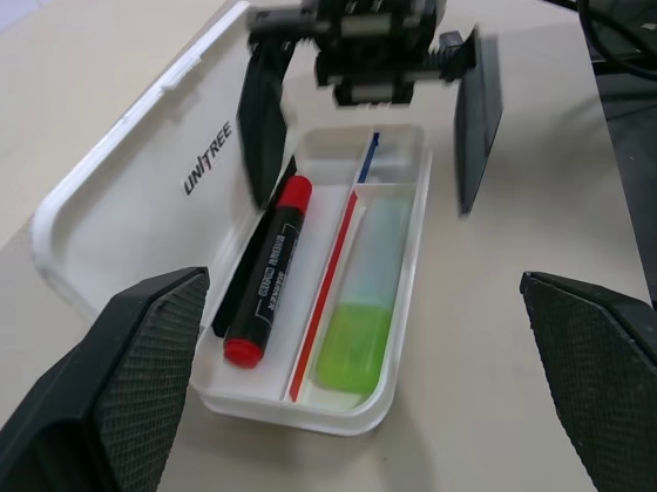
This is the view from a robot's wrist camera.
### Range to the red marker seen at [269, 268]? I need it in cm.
Approx. 21.6 centimeters

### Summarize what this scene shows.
An open white case sits on a pale tabletop, holding a few stationery-like items. Dark gripper fingers reach in from the lower left and right edges, and another dark gripper hangs over the case from the top.

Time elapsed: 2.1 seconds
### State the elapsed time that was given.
2.1 seconds

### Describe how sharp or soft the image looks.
The image is somewhat soft, with slightly blurry details.

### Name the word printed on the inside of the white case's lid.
UNITREE

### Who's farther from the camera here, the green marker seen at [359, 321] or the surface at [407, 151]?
The surface at [407, 151]

